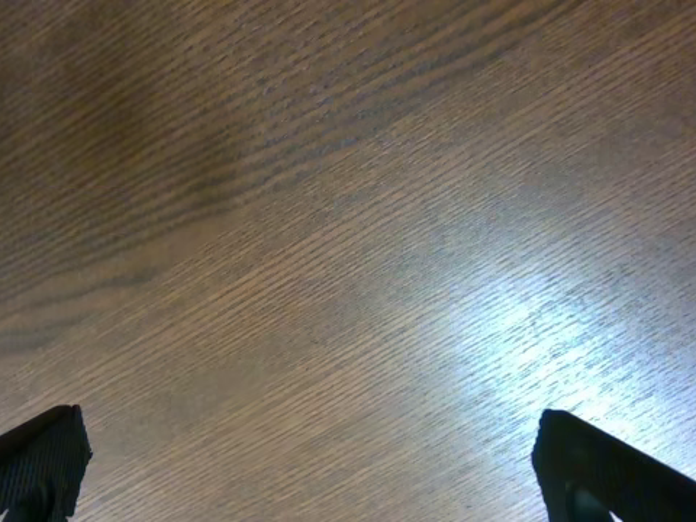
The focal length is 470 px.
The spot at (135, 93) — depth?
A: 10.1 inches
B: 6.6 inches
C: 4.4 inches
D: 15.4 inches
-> B
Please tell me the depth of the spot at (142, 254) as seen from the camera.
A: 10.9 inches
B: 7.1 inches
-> B
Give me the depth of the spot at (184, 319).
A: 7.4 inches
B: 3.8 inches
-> A
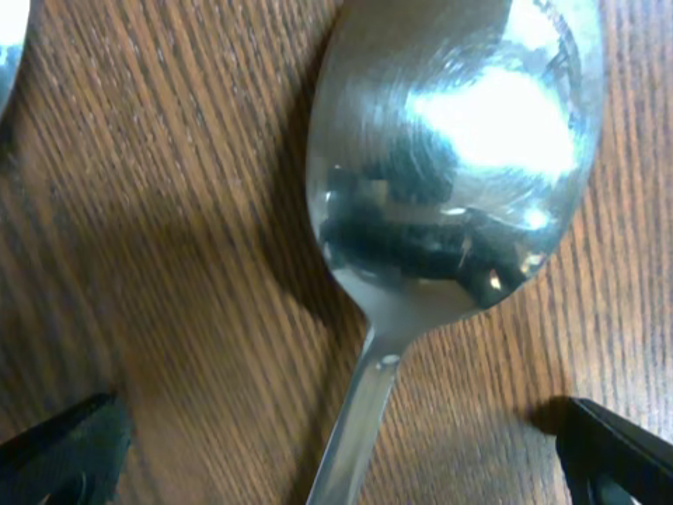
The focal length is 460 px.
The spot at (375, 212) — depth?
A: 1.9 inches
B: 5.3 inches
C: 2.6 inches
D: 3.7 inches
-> C
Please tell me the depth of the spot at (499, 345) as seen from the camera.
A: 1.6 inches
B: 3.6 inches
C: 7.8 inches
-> B
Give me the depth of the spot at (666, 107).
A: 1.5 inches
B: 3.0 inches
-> B
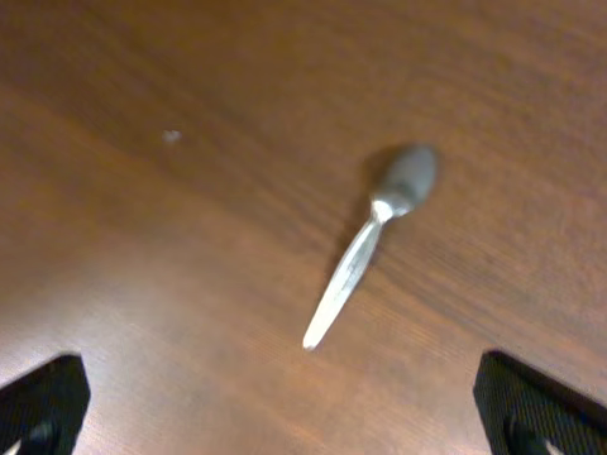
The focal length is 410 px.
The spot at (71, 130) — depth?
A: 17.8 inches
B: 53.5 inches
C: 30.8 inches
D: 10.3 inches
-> D
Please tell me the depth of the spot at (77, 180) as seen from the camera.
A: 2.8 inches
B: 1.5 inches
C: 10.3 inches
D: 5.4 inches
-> C
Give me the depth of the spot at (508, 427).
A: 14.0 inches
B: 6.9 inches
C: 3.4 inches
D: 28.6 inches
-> C
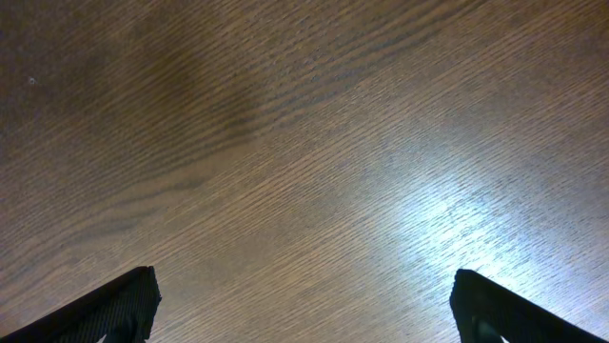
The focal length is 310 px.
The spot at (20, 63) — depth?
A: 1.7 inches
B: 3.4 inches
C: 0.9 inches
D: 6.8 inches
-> D
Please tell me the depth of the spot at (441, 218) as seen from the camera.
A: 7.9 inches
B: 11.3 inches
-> A
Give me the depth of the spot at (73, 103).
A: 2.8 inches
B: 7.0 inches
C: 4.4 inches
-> B
